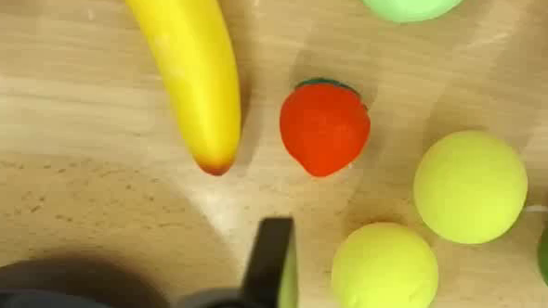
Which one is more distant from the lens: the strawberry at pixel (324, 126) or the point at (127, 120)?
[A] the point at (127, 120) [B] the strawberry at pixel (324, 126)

[A]

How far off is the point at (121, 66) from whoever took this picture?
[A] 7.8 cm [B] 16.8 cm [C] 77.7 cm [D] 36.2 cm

[D]

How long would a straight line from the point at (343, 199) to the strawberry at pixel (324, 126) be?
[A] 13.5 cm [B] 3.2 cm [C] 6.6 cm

[C]

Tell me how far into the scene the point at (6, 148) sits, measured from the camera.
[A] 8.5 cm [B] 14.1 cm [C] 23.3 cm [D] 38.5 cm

[D]

